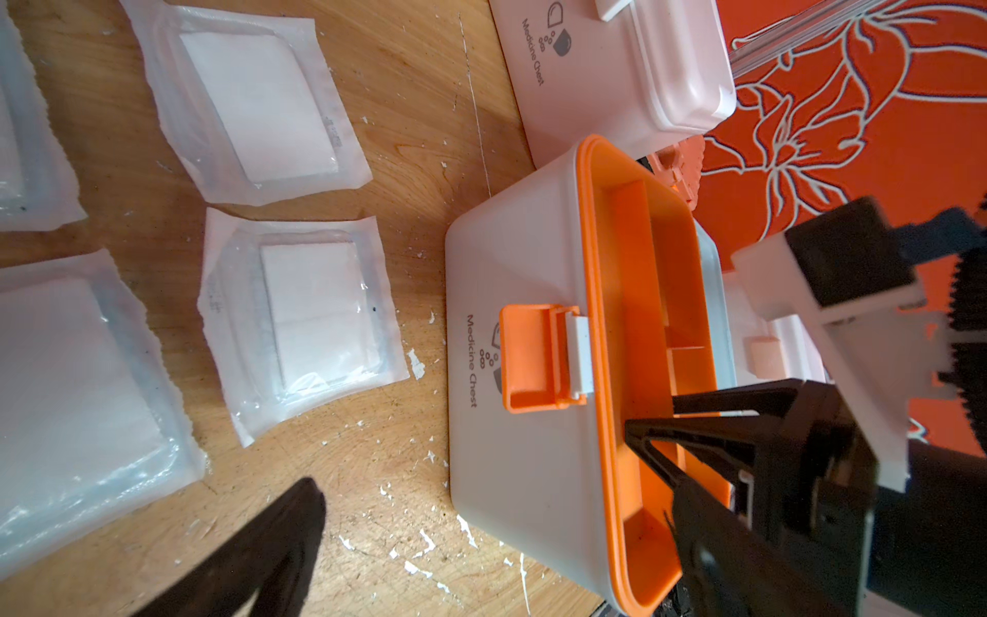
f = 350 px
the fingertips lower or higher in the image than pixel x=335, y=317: lower
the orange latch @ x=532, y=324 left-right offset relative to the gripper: right 1.6 cm
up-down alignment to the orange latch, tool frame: up 0.4 cm
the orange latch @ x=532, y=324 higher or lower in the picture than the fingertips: higher
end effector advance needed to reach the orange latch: 7.8 cm
